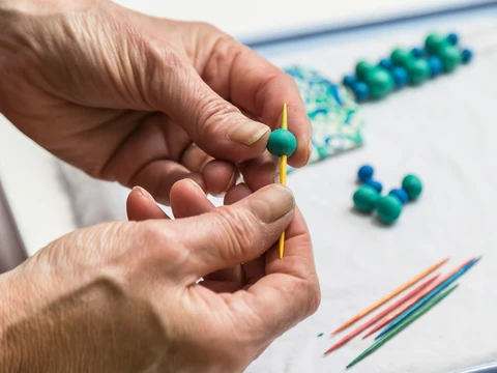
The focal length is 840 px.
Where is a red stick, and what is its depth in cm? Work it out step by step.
Position in the image: (381, 314)
Edge pixels: (324, 353), (439, 275)
Apparent size = sqrt((439 - 324)^2 + (353 - 275)^2) = 139 px
True size: about 5.7 cm
Distance = focal length * true size / apparent size = 840 * 5.7 / 139 = 34.4 cm
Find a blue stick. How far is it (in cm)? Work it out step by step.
Position in the image: (427, 297)
Edge pixels: (375, 339), (480, 257)
Apparent size = sqrt((480 - 375)^2 + (339 - 257)^2) = 133 px
True size: about 5.6 cm
Distance = focal length * true size / apparent size = 840 * 5.6 / 133 = 35.4 cm
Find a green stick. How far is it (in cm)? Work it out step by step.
Position in the image: (402, 326)
Edge pixels: (347, 368), (458, 284)
Apparent size = sqrt((458 - 347)^2 + (368 - 284)^2) = 139 px
True size: about 5.7 cm
Distance = focal length * true size / apparent size = 840 * 5.7 / 139 = 34.4 cm
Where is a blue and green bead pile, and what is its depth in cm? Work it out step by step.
Position in the image: (407, 67)
Edge pixels: (348, 87), (468, 49)
Apparent size = sqrt((468 - 348)^2 + (87 - 49)^2) = 126 px
True size: about 7.1 cm
Distance = focal length * true size / apparent size = 840 * 7.1 / 126 = 47.3 cm
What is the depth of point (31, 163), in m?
0.42
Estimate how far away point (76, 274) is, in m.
0.28
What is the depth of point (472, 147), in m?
0.43
